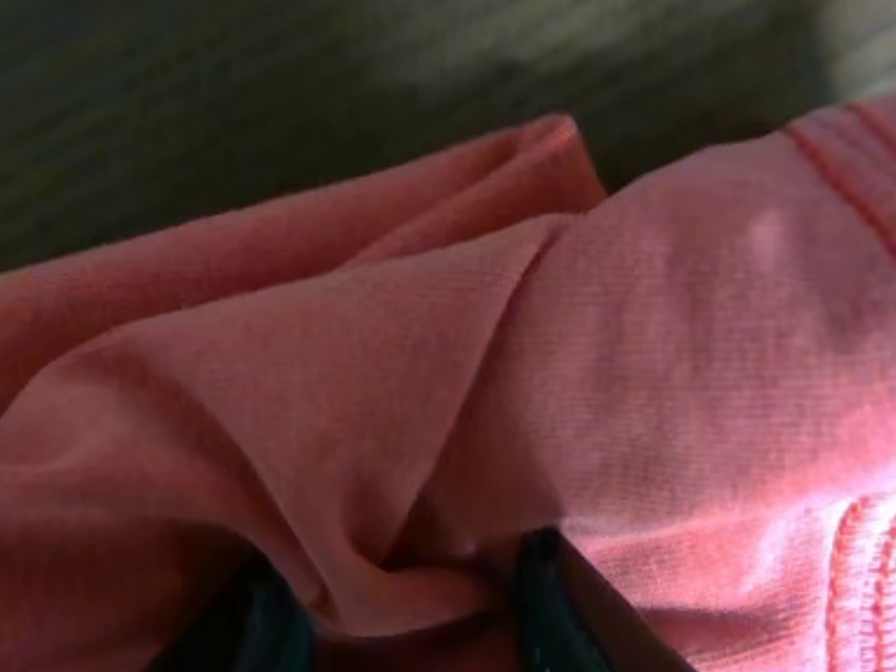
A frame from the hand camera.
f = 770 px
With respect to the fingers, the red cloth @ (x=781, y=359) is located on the right.
